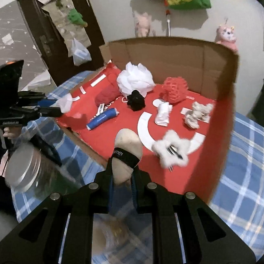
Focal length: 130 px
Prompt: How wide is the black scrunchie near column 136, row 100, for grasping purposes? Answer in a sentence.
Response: Measured across, the black scrunchie near column 136, row 100 comes to 4.2 cm.

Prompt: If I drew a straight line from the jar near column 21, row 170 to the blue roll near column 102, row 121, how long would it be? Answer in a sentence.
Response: The real-world distance between the jar near column 21, row 170 and the blue roll near column 102, row 121 is approximately 20.3 cm.

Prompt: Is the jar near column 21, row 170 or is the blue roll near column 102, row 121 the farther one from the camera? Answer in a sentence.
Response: Between the jar near column 21, row 170 and the blue roll near column 102, row 121, the greater distance from the camera belongs to the blue roll.

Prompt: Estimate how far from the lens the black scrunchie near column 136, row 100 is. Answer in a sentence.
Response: Seen from the camera, the black scrunchie near column 136, row 100 lies at a depth of 25.5 cm.

